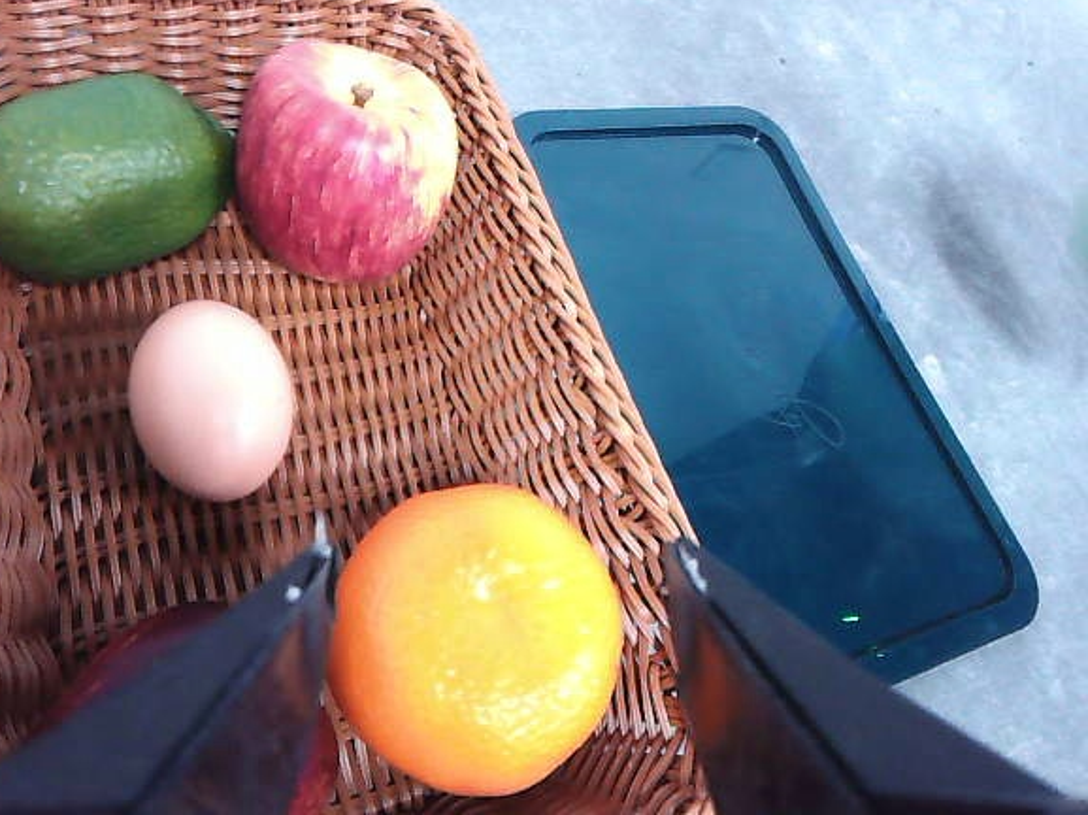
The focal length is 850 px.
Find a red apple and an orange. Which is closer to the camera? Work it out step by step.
Red apple: at (347, 144), depth ≈ 25.4 cm
Orange: at (478, 644), depth ≈ 20.6 cm
Depths: 20.6 < 25.4
Closer: orange
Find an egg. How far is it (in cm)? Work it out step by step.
Position in the image: (210, 382)
Opposite edges: (211, 300), (211, 498)
Size in pixels = 498 - 300 = 198 px
Physical size ≈ 5.7 cm
Distance = focal length · physical size / size in pixels = 850 · 5.7 / 198 = 24.5 cm
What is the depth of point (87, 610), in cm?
23.5
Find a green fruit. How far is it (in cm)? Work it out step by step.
Position in the image: (89, 178)
Opposite edges: (68, 85), (113, 270)
Size in pixels = √((113 - 68)² + (270 - 85)²) = 190 px
Physical size ≈ 5.4 cm
Distance = focal length · physical size / size in pixels = 850 · 5.4 / 190 = 24.2 cm
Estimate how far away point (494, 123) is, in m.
0.301
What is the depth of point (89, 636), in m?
0.232
